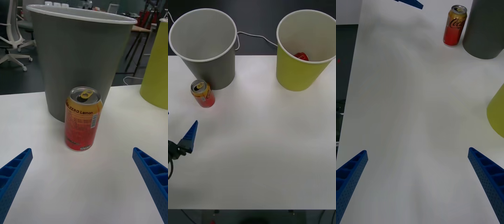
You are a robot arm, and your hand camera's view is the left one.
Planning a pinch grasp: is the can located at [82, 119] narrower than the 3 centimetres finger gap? no
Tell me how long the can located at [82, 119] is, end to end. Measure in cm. 12.9 centimetres
